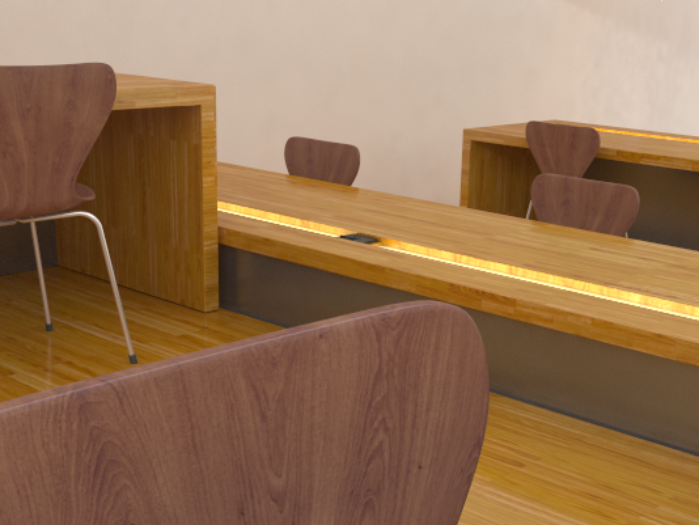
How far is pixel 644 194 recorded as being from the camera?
18.9ft

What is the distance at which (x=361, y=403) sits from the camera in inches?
25.2

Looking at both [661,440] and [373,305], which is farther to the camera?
[373,305]

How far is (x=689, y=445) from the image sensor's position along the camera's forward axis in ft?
7.42

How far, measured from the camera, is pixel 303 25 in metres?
6.65

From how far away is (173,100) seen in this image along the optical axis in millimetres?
2983

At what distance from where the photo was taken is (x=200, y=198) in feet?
10.2

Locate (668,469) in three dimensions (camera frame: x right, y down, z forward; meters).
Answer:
(0.61, 0.39, 2.17)

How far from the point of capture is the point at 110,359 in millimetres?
2773

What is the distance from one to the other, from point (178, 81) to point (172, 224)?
0.39 metres

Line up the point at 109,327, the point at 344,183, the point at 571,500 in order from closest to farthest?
the point at 571,500 → the point at 109,327 → the point at 344,183

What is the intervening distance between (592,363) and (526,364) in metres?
0.17

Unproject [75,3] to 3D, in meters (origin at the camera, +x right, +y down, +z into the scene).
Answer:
(-1.28, -1.21, 5.61)

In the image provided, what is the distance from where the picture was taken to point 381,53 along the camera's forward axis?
281 inches

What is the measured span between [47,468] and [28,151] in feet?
6.81

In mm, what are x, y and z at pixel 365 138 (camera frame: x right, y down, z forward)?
(103, -757, 7170)

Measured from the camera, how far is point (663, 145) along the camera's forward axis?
516 cm

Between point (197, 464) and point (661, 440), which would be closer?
point (197, 464)

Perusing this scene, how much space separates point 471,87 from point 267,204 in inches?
179

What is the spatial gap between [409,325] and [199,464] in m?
0.15

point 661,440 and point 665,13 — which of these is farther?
point 665,13

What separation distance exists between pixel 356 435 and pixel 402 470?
43 mm

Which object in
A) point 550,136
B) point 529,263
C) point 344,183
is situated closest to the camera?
point 529,263
